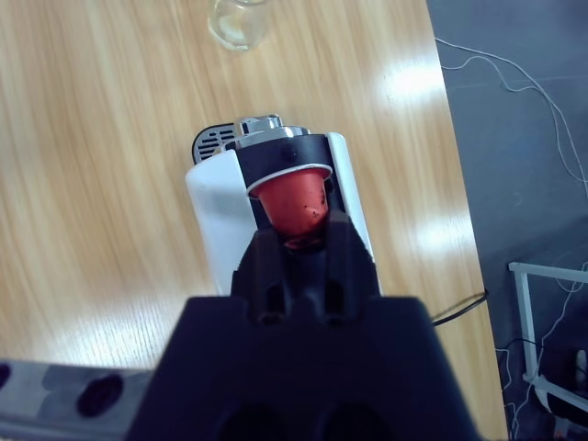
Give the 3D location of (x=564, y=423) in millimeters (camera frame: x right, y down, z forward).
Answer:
(1586, 1144, 1549)

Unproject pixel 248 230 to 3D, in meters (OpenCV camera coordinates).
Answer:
(-0.028, -0.002, 0.143)

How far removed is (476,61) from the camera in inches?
56.81

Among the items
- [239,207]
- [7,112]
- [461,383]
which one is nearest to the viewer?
[239,207]

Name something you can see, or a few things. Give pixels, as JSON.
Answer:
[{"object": "red capsule", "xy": [291, 203]}, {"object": "coffee machine", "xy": [275, 192]}]

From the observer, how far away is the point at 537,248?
5.354ft

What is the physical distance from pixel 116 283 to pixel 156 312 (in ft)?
0.176

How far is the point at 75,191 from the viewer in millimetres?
284

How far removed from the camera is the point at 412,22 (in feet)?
1.336

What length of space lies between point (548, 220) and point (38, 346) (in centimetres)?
227.3

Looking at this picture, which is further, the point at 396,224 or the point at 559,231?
the point at 559,231

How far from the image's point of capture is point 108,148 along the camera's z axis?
0.292 m

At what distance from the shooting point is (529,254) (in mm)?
1608

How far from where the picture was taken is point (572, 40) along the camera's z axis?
173.1cm

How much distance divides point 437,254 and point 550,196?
1.825 m

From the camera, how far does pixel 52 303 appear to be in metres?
0.279

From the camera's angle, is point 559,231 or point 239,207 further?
point 559,231

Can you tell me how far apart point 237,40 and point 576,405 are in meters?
2.219
